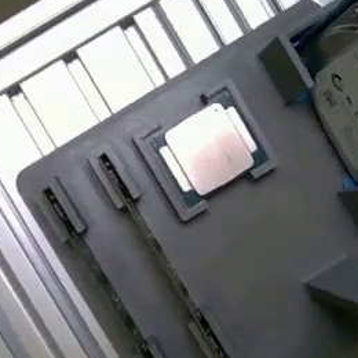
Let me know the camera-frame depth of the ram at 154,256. 318 mm
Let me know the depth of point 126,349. 316 mm
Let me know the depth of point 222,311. 320 mm
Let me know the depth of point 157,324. 315 mm
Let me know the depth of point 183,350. 316 mm
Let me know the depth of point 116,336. 316 mm
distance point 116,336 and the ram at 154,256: 54 mm
